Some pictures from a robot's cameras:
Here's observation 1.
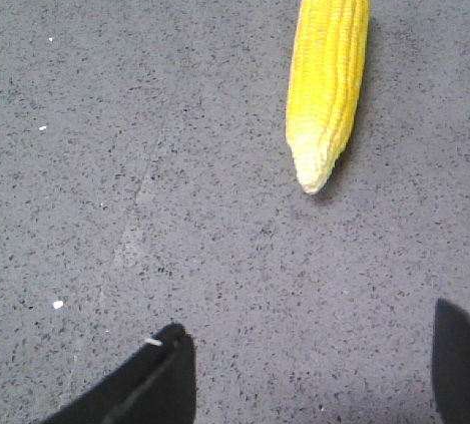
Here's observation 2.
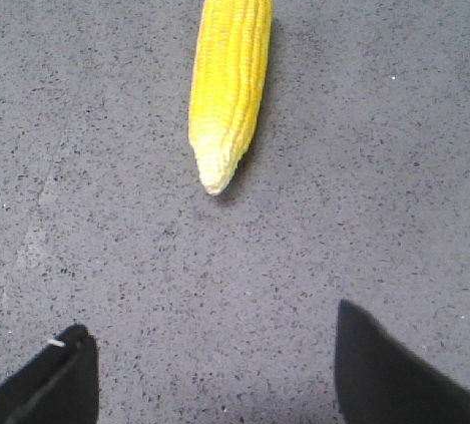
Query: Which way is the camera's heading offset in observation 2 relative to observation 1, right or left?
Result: right
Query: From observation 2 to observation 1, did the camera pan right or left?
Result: left
